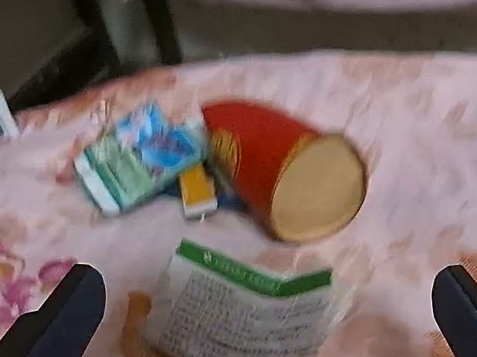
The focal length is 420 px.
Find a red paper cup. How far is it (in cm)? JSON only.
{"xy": [281, 173], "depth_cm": 16.5}
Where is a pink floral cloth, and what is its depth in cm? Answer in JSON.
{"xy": [438, 131], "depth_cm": 21.6}
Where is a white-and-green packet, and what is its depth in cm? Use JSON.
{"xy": [247, 318], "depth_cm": 14.2}
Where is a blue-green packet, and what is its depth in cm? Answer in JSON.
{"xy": [139, 158], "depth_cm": 21.4}
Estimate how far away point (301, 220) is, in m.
0.177
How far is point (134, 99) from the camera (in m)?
0.293
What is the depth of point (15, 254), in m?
0.183
